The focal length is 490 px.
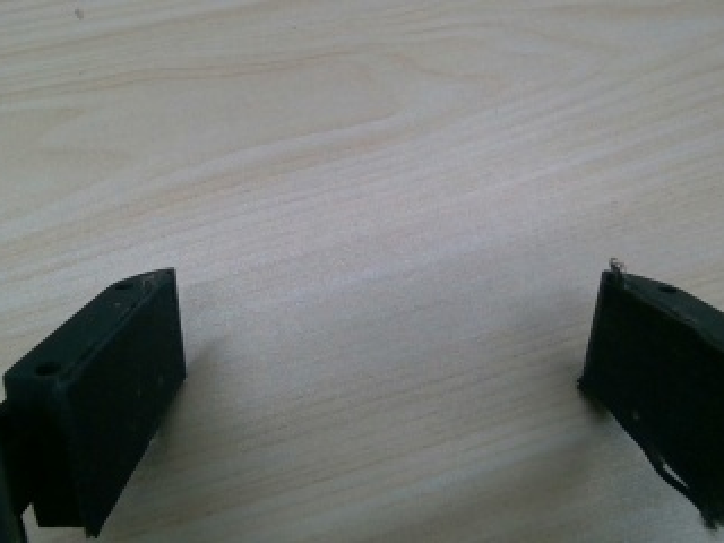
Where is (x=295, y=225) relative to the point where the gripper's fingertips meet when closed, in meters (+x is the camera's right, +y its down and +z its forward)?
(-0.022, -0.019, 0.008)

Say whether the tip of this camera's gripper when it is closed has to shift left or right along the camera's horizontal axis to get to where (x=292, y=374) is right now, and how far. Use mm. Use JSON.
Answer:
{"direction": "left", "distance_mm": 20}

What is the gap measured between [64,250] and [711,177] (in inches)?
6.56

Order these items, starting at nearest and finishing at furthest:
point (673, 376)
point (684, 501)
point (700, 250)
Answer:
point (673, 376) → point (684, 501) → point (700, 250)

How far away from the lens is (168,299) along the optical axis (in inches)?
3.39

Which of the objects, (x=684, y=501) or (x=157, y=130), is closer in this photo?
(x=684, y=501)

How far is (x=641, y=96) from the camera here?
0.480ft

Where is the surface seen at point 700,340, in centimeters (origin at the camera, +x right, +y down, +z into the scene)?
(4.6, 1.0, 6.9)

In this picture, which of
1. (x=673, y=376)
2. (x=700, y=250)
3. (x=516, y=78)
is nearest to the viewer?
(x=673, y=376)

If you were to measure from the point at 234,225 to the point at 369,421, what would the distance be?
0.191 feet

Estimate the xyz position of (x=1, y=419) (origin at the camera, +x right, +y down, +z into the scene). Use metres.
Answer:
(-0.046, 0.019, 0.060)

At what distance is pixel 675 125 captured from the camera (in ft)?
0.462

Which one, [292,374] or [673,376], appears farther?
[292,374]

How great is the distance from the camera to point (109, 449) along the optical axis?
6.8 cm

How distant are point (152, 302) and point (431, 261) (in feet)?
0.211

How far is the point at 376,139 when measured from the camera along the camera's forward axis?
136 millimetres

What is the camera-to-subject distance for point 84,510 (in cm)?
6.3

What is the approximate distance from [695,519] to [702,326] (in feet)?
0.154

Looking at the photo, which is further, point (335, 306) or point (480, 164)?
point (480, 164)

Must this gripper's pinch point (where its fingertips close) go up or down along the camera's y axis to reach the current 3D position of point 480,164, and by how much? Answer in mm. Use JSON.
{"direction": "up", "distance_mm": 36}

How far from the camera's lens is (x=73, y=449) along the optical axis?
6.0 cm

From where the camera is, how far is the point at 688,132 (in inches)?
5.49

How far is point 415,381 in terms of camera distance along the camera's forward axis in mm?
104

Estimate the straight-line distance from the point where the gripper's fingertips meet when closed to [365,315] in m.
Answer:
0.006

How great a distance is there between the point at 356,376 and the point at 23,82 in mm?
135

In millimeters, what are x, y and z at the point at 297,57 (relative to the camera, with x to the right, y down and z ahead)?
(-20, -66, 151)

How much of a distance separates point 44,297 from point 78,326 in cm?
5.3
